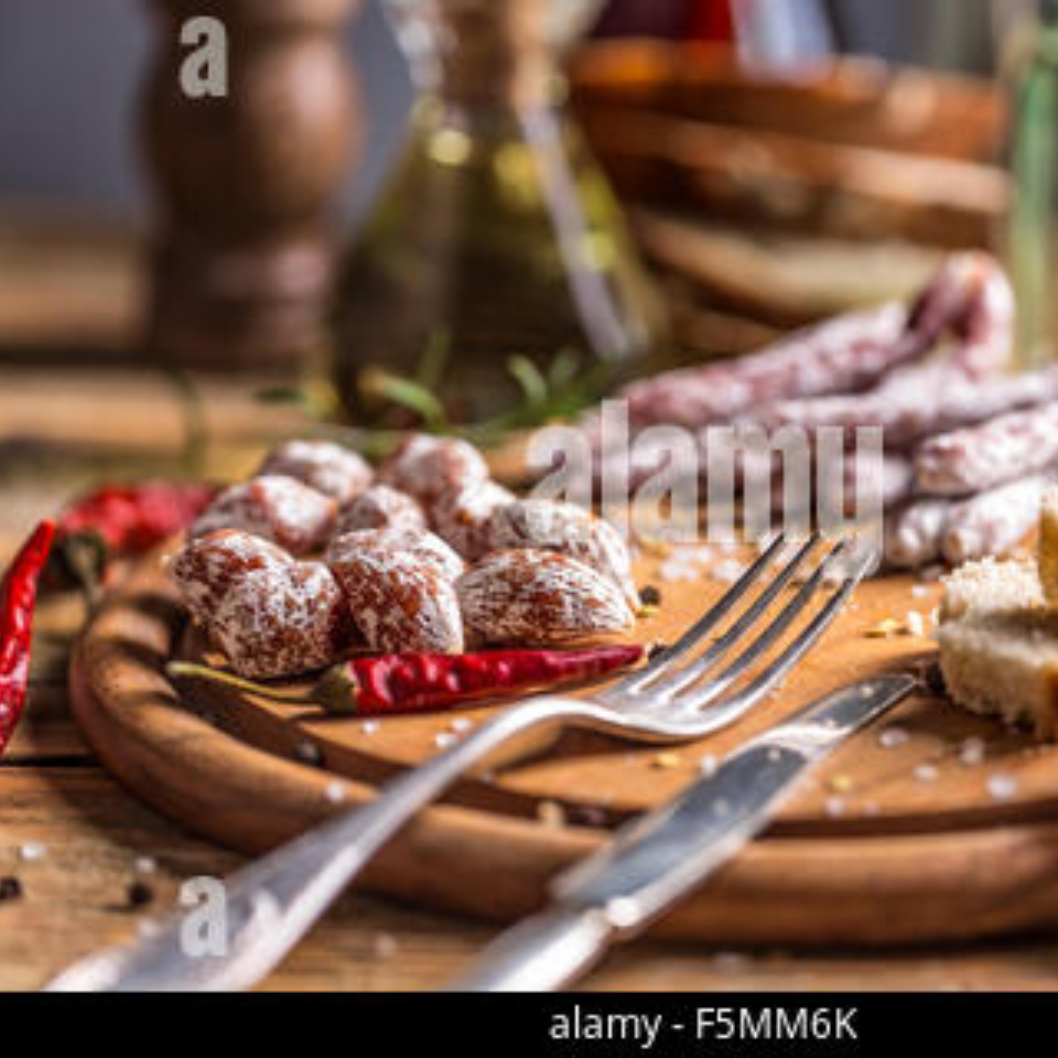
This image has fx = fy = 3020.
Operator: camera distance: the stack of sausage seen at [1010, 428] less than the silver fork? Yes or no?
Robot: no
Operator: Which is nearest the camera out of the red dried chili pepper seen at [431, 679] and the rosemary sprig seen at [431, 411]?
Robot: the red dried chili pepper
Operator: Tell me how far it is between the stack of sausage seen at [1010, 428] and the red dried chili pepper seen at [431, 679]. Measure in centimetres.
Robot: about 17.0 cm
